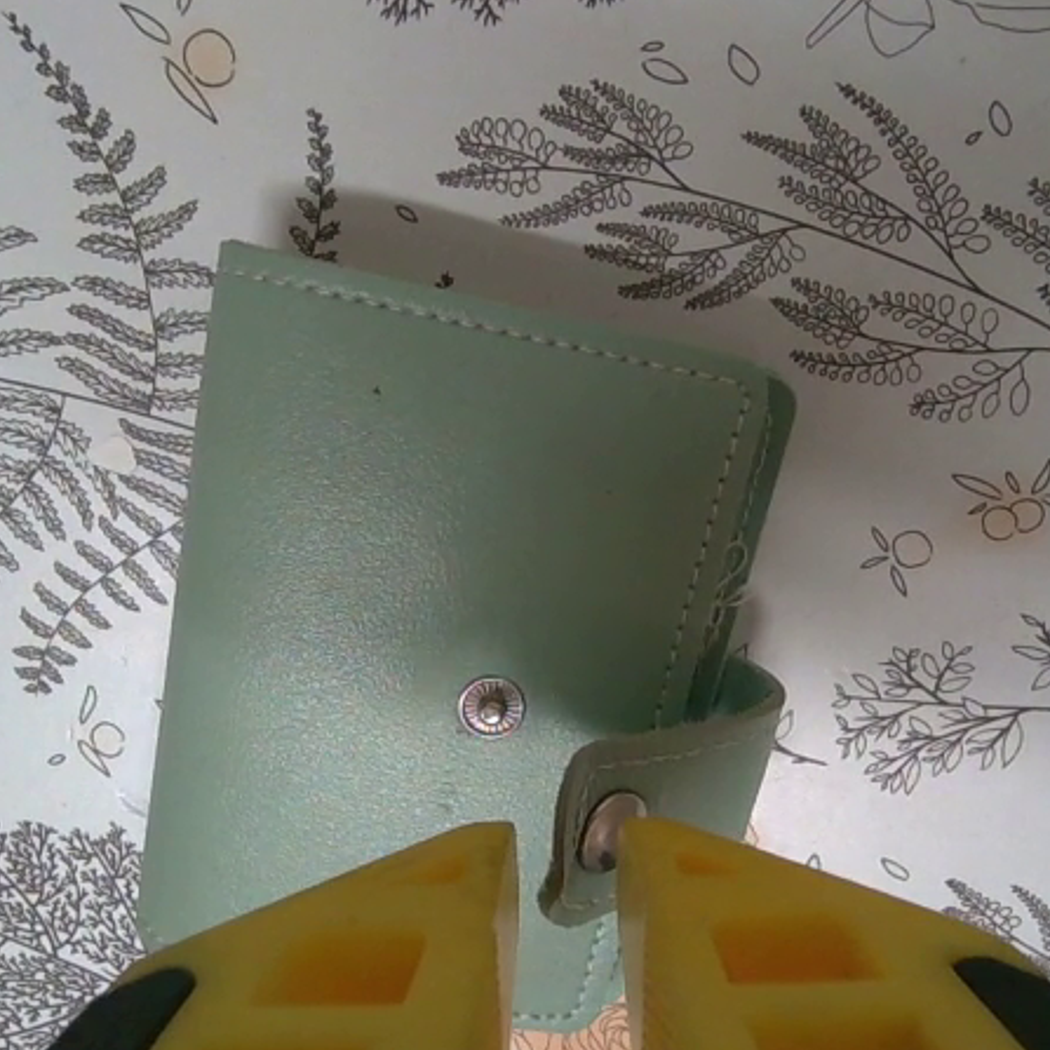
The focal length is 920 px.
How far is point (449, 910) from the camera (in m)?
0.071
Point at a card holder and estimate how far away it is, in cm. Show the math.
Pixel: (473, 517)
Edge pixels: (179, 591), (776, 720)
Span in pixels = √((776 - 179)² + (720 - 591)²) = 611 px
True span ≈ 8.2 cm
Distance from the camera = focal length × true span / span in pixels = 920 × 8.2 / 611 = 12.3 cm
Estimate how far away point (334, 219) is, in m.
0.128
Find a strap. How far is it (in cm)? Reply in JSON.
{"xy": [698, 771], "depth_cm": 11.1}
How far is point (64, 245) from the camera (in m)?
0.131
